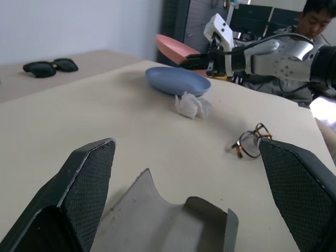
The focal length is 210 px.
<question>distance from camera to point column 134, row 194, in centimetres?</question>
<answer>The depth of point column 134, row 194 is 22.6 centimeters.</answer>
<question>Compare the depth of point column 313, row 181 and point column 223, row 128; which is closer to the camera?</question>
<answer>Of the two, point column 313, row 181 and point column 223, row 128, the one nearest the camera is point column 313, row 181.</answer>
<question>Less than 80 centimeters from the camera: is that where point column 239, row 52 is? Write 1 for yes and 0 for no.</question>
<answer>1</answer>
<question>Do you think point column 319, row 22 or point column 172, row 207 is closer to the camera?</question>
<answer>Comparing point column 319, row 22 and point column 172, row 207, the smaller distance from the camera belongs to point column 172, row 207.</answer>
<question>What is the depth value of point column 295, row 77, in centimetres?</question>
<answer>Point column 295, row 77 appears at a camera distance of 35.7 centimeters.</answer>
